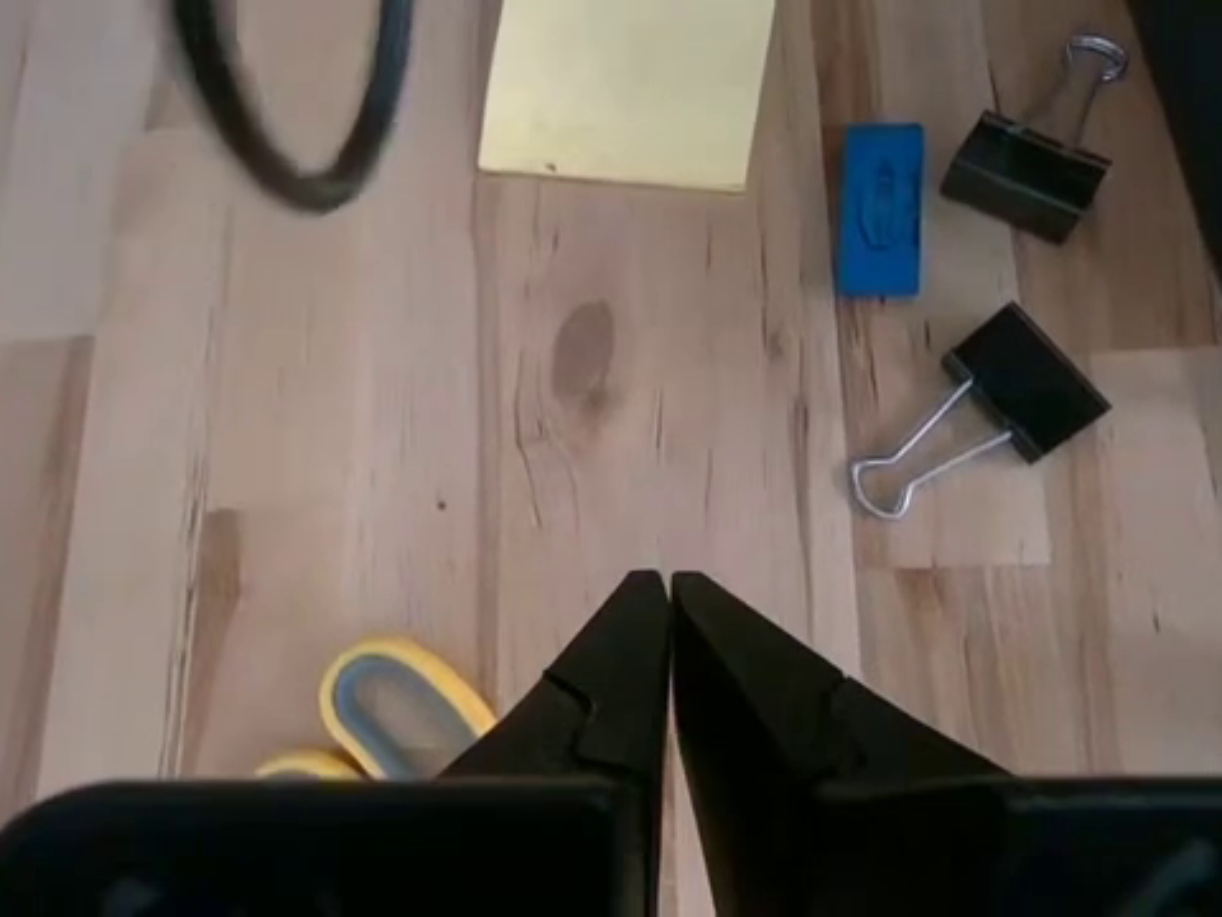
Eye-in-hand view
Should a person facing the camera turn left to look at the yellow-handled scissors? Format: JSON
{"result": "no"}
Drawing a vertical divider line midway between the small blue block at pixel (879, 233) and the yellow-handled scissors, which side of it is the small blue block at pixel (879, 233) on, left or right? Format: JSON
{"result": "right"}
